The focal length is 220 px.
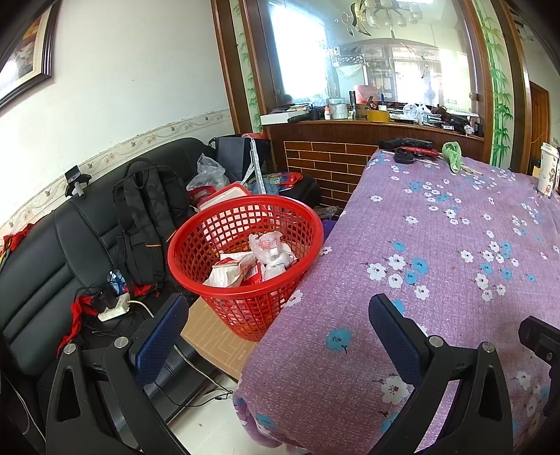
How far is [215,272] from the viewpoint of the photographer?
0.288m

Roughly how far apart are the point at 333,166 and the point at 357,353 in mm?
1026

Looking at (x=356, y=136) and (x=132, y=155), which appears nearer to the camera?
(x=356, y=136)

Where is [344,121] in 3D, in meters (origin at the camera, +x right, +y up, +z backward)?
(0.303, 0.517, -0.872)

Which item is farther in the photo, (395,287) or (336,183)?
(336,183)

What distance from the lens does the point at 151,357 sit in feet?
0.202

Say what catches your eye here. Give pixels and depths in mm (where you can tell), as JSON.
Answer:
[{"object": "red mesh basket", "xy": [195, 241]}, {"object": "black sofa", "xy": [45, 245]}, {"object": "backpack", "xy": [147, 217], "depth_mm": 688}]

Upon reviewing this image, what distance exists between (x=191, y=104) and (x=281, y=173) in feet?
2.776

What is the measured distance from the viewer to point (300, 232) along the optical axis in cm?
33.3

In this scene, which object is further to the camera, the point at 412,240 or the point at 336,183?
the point at 336,183

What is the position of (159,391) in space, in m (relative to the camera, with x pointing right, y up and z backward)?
(-0.347, -0.459, -0.425)

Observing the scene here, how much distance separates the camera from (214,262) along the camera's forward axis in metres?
0.358

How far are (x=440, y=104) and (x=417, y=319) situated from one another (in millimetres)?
1096

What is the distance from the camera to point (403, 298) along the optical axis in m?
0.190

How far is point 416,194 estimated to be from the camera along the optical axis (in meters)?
0.370

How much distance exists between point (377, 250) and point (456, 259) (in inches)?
4.65

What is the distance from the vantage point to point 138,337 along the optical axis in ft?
0.208

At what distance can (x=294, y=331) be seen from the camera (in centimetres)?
18.1
